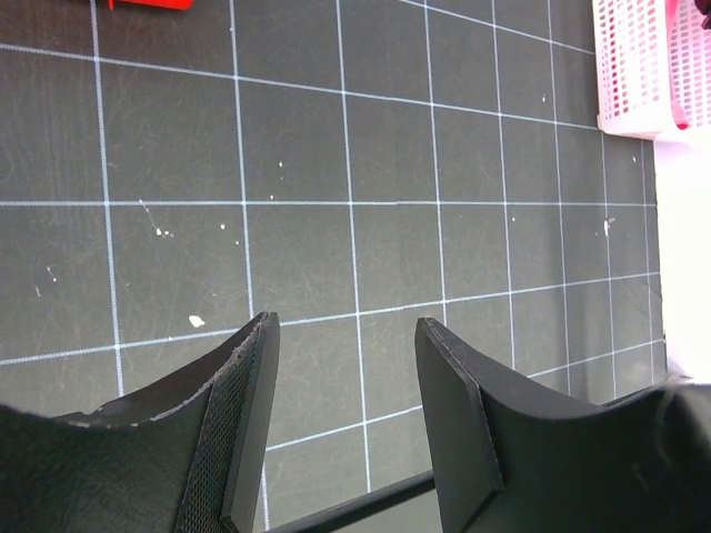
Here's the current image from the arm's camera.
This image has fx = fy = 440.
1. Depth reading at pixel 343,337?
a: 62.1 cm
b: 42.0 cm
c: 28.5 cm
b
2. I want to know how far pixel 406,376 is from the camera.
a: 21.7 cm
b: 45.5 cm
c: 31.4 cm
b
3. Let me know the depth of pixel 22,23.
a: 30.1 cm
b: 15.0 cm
a
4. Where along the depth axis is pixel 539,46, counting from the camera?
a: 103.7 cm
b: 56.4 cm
b
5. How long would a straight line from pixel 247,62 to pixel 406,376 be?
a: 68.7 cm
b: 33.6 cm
b
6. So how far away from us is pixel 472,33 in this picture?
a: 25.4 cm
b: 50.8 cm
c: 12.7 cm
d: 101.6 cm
b
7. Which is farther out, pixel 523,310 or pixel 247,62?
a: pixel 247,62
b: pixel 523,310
b
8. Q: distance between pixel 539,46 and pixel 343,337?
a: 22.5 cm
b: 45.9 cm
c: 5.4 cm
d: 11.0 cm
b
